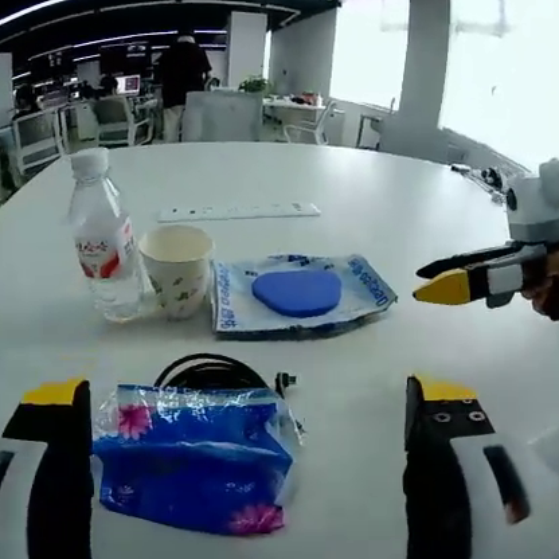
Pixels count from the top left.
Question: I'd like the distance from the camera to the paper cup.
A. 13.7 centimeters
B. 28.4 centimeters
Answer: B

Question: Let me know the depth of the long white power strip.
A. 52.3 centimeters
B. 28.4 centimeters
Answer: A

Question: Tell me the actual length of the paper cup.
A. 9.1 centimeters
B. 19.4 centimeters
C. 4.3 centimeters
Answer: A

